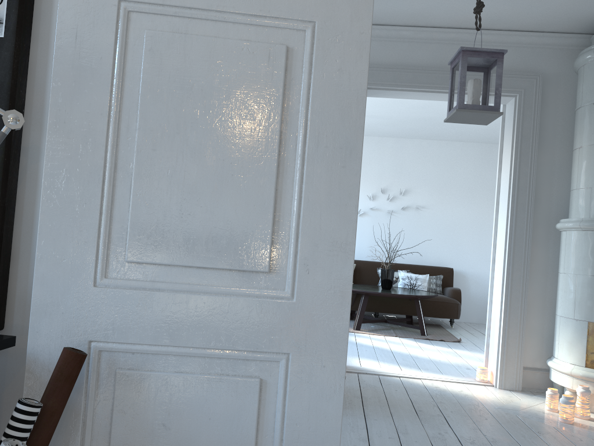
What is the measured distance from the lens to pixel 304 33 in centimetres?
112

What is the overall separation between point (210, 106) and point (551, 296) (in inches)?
149

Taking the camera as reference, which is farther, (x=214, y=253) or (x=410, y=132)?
(x=410, y=132)

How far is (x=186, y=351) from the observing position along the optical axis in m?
1.08

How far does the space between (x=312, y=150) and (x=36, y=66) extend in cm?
73

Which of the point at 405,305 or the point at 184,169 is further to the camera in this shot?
the point at 405,305

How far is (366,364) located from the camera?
4.53m

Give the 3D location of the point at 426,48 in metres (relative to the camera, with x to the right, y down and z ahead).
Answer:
(1.05, -1.50, 4.20)

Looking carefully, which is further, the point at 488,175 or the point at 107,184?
the point at 488,175

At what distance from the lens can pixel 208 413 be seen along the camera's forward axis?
108 cm

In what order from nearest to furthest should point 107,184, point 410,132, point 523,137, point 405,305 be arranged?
point 107,184
point 523,137
point 405,305
point 410,132

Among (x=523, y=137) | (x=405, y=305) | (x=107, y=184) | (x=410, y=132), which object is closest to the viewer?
(x=107, y=184)

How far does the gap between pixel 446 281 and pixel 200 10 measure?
23.6ft

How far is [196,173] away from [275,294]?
31 centimetres

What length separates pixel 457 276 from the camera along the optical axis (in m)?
8.01

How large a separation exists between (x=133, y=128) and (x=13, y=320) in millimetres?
575

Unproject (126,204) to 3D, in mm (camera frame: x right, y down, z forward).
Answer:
(-360, -59, 1087)

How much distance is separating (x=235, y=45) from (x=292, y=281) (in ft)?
1.70

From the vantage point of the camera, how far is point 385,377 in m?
4.12

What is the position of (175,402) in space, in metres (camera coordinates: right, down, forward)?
(-0.26, 0.36, 1.08)

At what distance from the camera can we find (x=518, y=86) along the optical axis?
408 cm

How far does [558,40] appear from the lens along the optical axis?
4.04m

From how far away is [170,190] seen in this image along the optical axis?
3.56 feet
